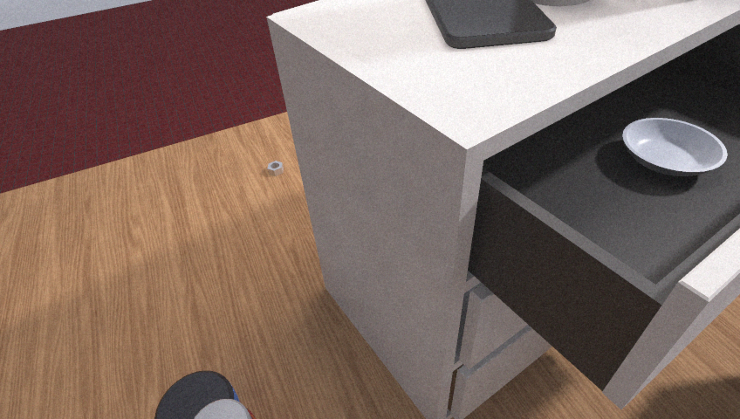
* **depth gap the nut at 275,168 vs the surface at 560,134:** 39 cm
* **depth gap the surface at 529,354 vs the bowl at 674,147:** 9 cm
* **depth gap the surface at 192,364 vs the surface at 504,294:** 26 cm
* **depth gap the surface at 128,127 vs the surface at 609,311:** 226 cm
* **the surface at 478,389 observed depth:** 45 cm
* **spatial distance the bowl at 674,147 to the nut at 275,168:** 61 cm
